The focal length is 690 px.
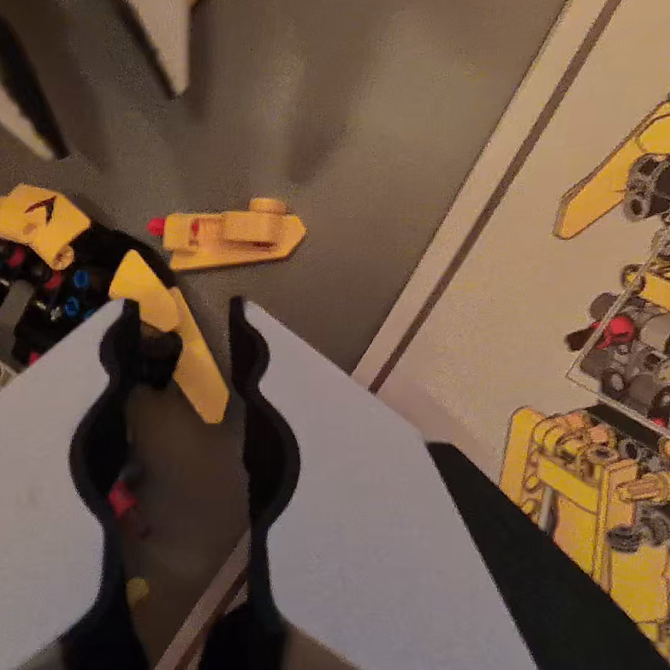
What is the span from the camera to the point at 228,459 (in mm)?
181

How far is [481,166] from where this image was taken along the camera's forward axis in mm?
157

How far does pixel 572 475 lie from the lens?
0.474 ft

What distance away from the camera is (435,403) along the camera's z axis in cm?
15.5

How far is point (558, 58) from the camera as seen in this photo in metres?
0.151

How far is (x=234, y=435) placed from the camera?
0.591 ft

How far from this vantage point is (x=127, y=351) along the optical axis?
0.388 ft

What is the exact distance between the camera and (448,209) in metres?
0.162

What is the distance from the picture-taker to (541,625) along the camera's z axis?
7.4cm
